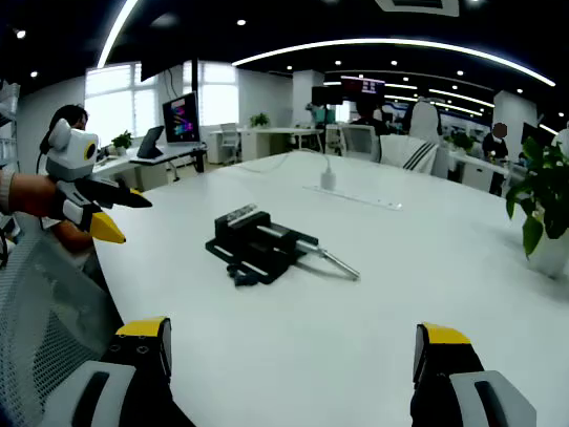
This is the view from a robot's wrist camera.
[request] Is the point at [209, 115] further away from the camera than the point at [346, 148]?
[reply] Yep
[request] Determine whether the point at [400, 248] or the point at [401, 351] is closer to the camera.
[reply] It looks like the point at [401, 351] is nearer.
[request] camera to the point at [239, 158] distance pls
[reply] Close to 4.38m.
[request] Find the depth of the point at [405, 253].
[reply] The depth is 0.34m.
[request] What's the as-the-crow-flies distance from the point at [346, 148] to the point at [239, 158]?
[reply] Roughly 2.72m in a straight line.
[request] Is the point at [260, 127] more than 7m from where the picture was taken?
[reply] Nope
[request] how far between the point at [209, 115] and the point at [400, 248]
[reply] I'd say 4.82m.
